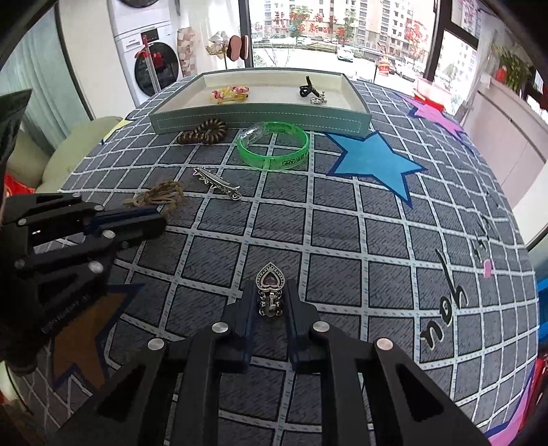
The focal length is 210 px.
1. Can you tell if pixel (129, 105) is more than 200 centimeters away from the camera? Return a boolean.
False
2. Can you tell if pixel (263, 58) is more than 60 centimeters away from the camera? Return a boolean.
True
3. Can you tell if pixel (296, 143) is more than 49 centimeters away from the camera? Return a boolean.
False
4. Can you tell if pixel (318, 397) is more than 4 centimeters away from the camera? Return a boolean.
True
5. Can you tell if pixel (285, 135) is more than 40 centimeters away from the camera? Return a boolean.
False
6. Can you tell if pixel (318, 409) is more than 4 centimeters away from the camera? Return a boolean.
True
